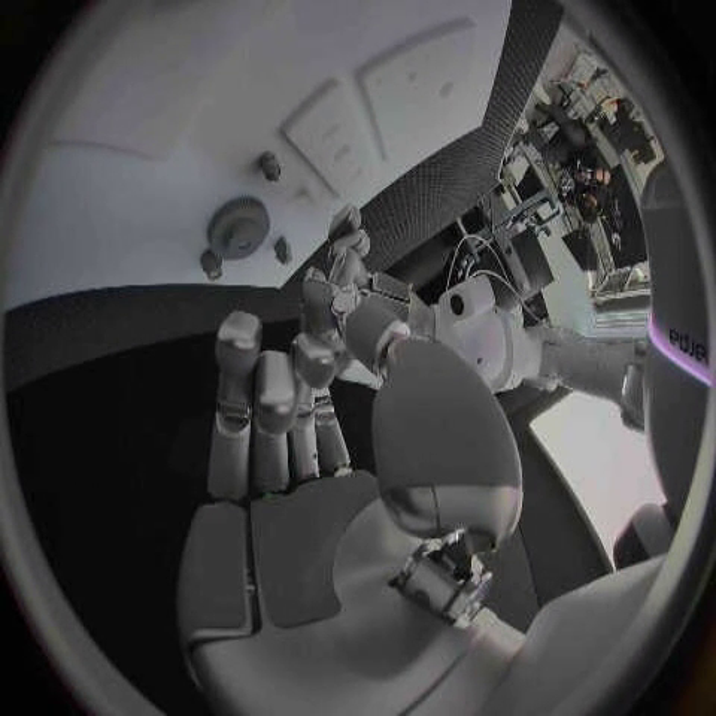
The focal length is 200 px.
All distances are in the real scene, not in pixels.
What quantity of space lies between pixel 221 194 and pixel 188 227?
37 mm

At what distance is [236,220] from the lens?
0.461 feet

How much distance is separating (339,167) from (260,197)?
0.080 metres

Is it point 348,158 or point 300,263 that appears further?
point 300,263

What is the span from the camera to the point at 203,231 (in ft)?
0.455

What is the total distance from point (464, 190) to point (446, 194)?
65mm

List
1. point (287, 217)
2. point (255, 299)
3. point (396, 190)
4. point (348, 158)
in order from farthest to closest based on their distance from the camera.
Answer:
point (255, 299), point (396, 190), point (287, 217), point (348, 158)

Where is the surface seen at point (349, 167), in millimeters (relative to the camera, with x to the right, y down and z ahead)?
(-3, -156, 173)

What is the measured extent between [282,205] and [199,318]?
7.43 inches

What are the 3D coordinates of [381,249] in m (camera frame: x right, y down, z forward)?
(0.072, -0.212, 0.470)

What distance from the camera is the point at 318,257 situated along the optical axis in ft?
1.078

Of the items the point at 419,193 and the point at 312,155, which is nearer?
the point at 312,155

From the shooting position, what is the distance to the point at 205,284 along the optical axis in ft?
0.647

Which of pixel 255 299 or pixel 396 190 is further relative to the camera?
pixel 255 299

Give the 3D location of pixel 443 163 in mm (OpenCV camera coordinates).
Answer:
(144, -244, 241)

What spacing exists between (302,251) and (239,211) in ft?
0.488

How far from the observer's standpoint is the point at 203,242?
148mm

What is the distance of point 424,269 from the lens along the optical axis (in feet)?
4.985

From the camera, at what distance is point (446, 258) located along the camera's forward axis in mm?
1500

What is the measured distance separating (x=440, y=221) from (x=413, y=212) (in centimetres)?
19.0

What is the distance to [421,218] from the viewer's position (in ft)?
1.349

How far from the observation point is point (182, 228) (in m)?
0.119

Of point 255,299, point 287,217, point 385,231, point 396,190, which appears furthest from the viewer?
point 385,231
